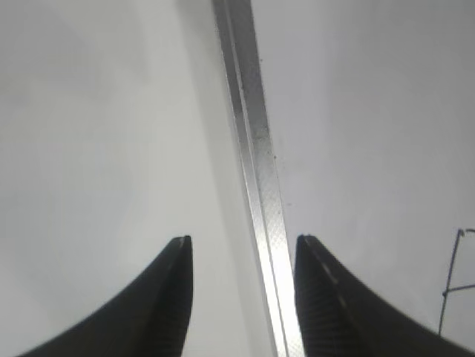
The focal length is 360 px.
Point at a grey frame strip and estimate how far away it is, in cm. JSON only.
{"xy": [234, 20], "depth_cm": 17.2}
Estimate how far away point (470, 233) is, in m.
0.216
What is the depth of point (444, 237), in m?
0.216
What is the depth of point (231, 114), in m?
0.192
